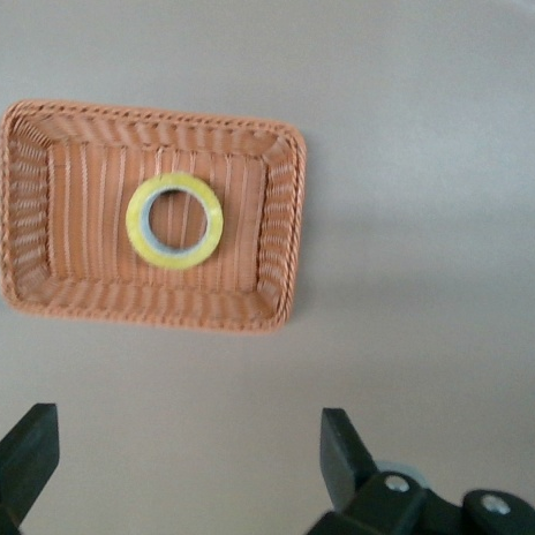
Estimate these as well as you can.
Depth-wise, along the approach, the tape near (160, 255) lies in front of the fingers by 38 centimeters.
The lateral move that lines the hand up with the tape is 6 centimeters to the left.
In the wrist view, the vertical jog that puts the tool tip in line with the tape is 4 centimeters up.
